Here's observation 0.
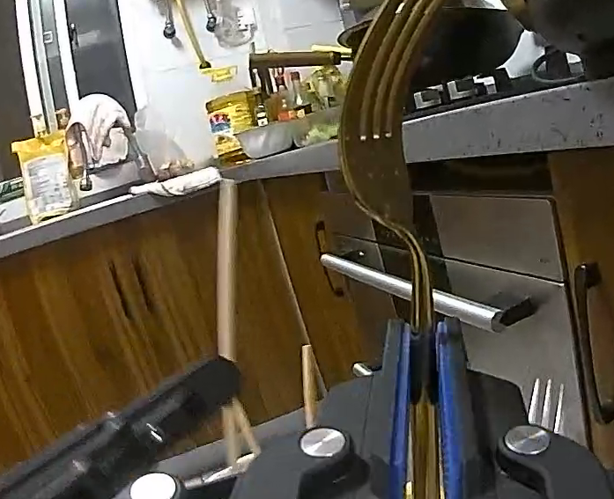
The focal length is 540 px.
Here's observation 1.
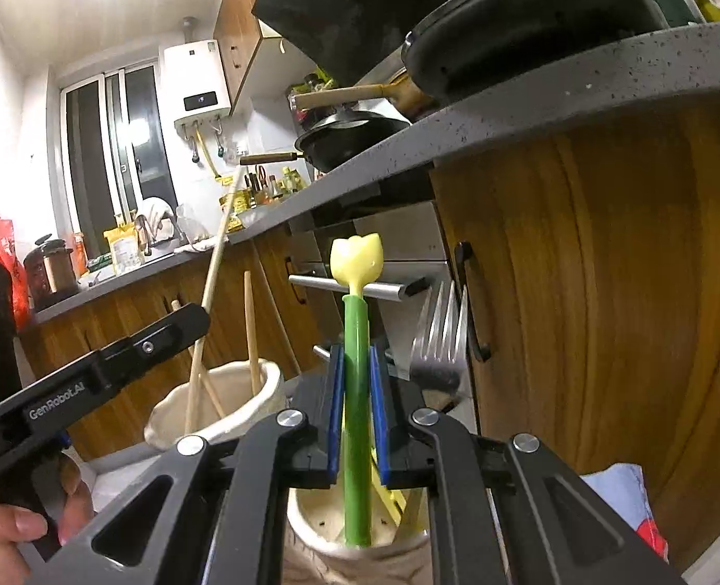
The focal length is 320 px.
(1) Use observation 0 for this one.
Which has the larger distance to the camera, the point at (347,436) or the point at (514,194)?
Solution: Between the point at (347,436) and the point at (514,194), the more distant from the lens is the point at (514,194).
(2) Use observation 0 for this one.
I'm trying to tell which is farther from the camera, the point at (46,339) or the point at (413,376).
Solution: For the point at (46,339) versus the point at (413,376), the deeper object is the point at (46,339).
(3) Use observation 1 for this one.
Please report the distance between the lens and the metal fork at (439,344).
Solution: The photo places the metal fork at (439,344) at a depth of 13.7 cm.
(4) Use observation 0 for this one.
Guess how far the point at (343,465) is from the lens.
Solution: From the lens, the point at (343,465) is about 7.8 cm away.
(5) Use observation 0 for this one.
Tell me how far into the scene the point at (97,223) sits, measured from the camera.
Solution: Measured from the camera, the point at (97,223) is 128.0 cm away.
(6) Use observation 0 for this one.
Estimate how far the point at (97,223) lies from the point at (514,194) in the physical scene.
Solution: The vector from the point at (514,194) to the point at (97,223) has a length of 108.6 cm.
